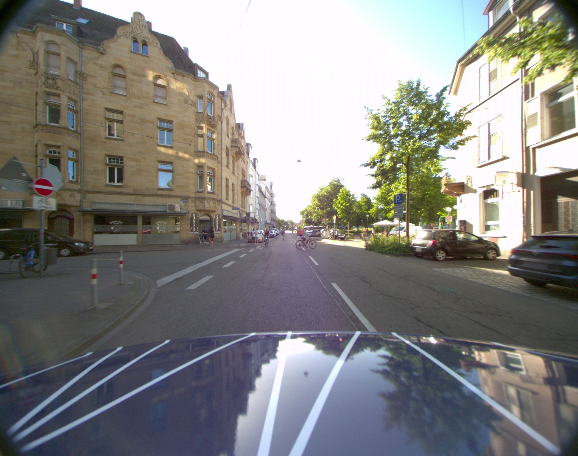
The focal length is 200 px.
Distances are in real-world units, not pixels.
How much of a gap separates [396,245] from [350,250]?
414cm

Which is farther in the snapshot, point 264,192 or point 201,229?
point 264,192

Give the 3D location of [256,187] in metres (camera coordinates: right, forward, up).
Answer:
(-7.45, 45.32, 9.50)

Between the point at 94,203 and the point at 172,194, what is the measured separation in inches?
216

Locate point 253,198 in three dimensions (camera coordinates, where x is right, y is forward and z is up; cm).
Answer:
(-756, 4218, 663)

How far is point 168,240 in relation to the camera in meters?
18.4

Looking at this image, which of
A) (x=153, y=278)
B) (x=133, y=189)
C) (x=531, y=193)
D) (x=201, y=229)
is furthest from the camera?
(x=201, y=229)

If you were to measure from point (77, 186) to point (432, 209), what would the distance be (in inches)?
1561

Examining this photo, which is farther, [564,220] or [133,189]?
[133,189]

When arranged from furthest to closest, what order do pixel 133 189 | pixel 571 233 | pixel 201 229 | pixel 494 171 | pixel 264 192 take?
pixel 264 192 → pixel 201 229 → pixel 133 189 → pixel 494 171 → pixel 571 233

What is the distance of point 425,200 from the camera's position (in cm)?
3086

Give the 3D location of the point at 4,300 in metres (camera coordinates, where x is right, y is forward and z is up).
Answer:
(-6.90, 4.91, -1.69)

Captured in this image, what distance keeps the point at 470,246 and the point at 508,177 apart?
581 cm

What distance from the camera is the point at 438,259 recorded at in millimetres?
9146

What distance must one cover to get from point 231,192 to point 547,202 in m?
26.0

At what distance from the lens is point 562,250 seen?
4.41 m

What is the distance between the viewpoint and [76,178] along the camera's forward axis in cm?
1573

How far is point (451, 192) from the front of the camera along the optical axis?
1499 cm

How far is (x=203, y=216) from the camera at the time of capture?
20578mm

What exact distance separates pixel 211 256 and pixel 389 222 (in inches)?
1293

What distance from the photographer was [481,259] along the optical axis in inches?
362

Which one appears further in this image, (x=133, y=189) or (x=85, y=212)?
(x=133, y=189)

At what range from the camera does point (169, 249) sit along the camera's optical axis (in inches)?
664
